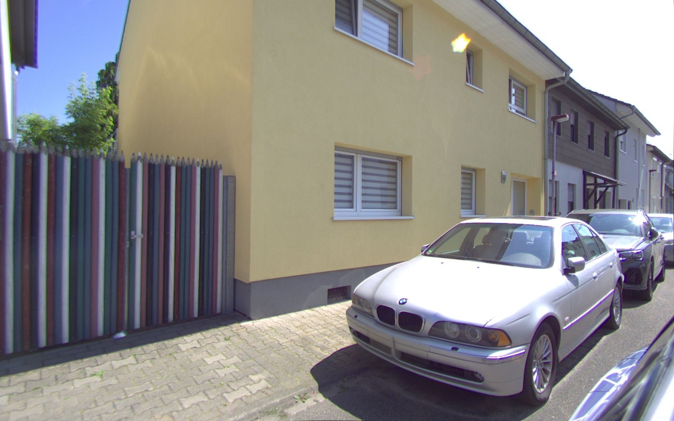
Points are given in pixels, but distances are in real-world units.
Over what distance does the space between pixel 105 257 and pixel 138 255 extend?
323 millimetres

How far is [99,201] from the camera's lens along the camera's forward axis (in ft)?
12.5

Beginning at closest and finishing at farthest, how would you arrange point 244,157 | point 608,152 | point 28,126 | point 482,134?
point 244,157 → point 482,134 → point 28,126 → point 608,152

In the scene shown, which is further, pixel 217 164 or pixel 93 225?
pixel 217 164

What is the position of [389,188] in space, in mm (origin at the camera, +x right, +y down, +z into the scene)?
(1160, -343, 7103)

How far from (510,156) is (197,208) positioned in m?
8.43

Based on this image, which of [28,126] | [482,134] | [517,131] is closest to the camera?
[482,134]

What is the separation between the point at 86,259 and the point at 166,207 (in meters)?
0.96

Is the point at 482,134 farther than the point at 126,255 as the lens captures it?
Yes

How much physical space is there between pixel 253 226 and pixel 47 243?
2.10 m

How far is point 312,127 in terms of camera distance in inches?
204

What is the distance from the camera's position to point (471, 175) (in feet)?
29.6

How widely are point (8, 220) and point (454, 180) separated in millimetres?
7258

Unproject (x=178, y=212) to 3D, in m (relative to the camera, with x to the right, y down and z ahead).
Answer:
(-1.91, 0.07, 4.33)

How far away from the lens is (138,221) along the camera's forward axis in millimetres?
4013

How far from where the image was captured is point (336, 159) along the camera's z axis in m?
5.92

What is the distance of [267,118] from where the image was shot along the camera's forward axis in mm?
4652

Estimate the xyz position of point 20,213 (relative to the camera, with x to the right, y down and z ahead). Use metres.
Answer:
(-3.01, 0.06, 3.37)

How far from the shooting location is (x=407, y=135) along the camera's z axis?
259 inches

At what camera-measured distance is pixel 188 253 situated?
4.39 m

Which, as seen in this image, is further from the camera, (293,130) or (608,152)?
(608,152)

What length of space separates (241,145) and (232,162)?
0.35m

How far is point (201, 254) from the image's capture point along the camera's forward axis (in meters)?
4.52
